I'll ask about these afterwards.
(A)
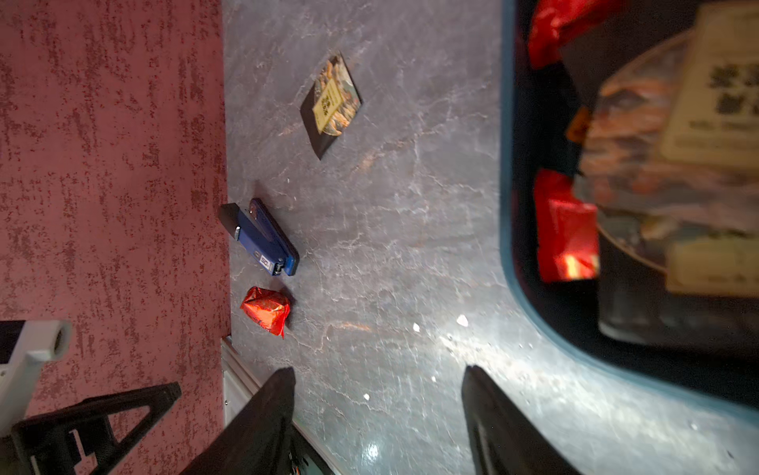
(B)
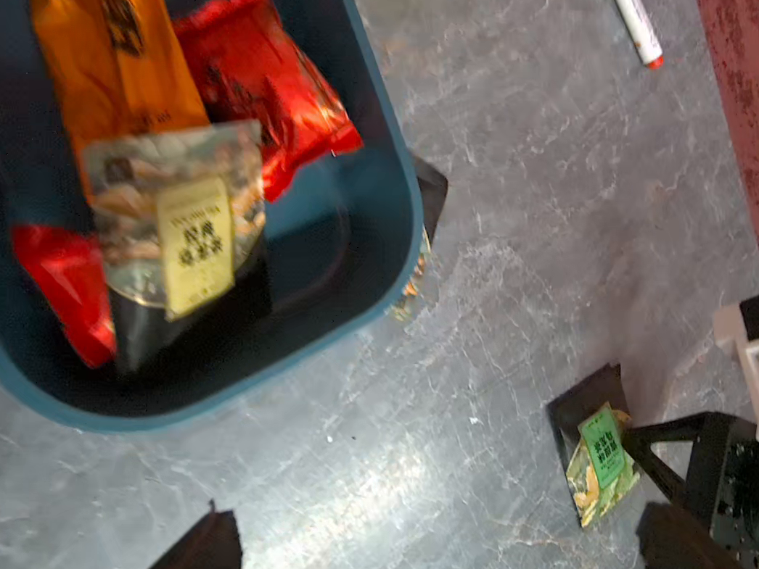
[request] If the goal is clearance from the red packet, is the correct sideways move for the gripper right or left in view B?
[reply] right
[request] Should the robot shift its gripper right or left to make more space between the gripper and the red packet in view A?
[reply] left
